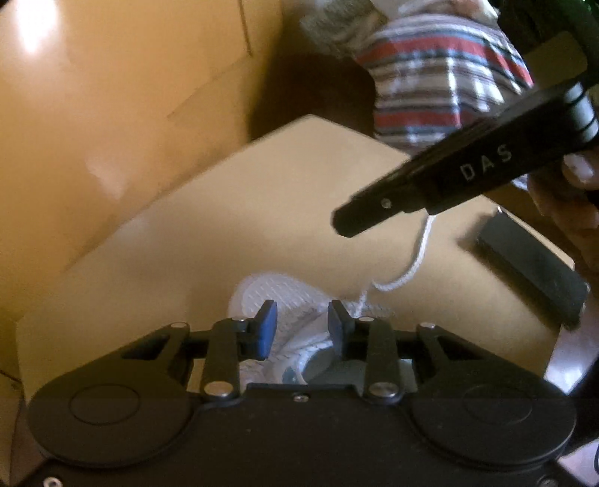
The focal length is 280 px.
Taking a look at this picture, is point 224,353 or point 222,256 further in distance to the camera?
point 222,256

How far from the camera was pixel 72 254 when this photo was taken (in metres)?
0.314

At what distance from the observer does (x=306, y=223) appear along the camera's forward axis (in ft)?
1.034

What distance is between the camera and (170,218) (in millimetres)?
346

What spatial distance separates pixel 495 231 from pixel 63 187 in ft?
1.794

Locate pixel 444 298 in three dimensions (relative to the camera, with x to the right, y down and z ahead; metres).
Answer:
(0.136, 0.053, 0.238)

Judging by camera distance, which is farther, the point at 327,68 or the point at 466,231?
the point at 327,68

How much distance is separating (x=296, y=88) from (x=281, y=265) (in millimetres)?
1055

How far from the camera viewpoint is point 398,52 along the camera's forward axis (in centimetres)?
41.7

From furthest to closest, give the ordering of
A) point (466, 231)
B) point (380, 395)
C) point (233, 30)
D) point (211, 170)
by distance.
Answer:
point (233, 30) → point (211, 170) → point (466, 231) → point (380, 395)

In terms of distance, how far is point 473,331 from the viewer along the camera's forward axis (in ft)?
0.693

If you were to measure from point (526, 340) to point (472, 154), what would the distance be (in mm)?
223

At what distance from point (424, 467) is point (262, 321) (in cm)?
8.0

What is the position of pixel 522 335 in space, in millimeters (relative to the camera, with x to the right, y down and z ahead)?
(216, 91, 197)

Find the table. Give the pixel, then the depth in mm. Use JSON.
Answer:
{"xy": [210, 240], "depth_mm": 314}

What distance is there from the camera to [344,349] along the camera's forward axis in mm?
94

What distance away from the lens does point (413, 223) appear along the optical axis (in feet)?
0.984

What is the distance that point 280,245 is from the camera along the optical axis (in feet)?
0.982
